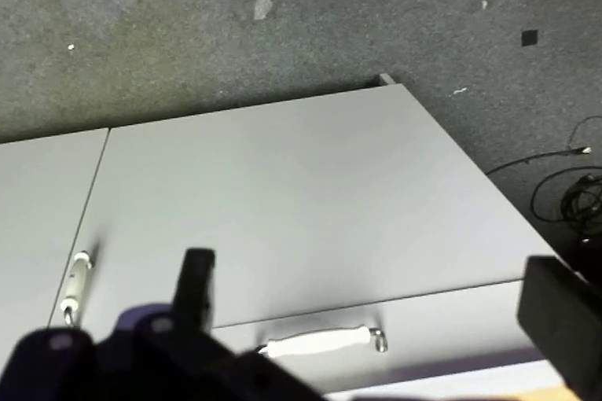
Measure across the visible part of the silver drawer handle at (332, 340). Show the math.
Real size ≈ 12.6 cm
Edges: (263, 344), (386, 338)
Size in the image = sqrt((386 - 263)^2 + (344 - 338)^2) = 123 px
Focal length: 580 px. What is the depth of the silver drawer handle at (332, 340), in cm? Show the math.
Distance = focal length * real size / size in the image = 580 * 12.6 / 123 = 59.4 cm
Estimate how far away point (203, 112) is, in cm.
134.9
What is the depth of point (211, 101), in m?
1.331
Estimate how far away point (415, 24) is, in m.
1.315
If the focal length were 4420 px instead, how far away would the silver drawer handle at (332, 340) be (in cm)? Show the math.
Distance = focal length * real size / size in the image = 4420 * 12.6 / 123 = 452.8 cm
